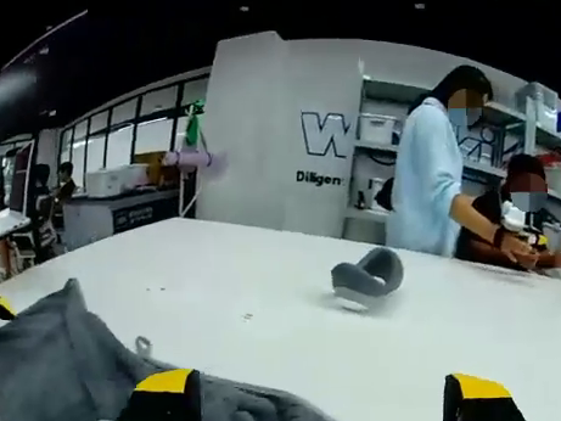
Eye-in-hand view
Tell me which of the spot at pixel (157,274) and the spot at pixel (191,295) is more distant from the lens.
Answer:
the spot at pixel (157,274)
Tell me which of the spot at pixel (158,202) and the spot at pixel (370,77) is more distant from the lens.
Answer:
the spot at pixel (158,202)
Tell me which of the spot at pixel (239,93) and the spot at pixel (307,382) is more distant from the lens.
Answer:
the spot at pixel (239,93)
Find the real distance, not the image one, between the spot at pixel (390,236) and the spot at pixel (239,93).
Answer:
228.2 cm
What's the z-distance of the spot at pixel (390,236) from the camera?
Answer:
96.2 cm
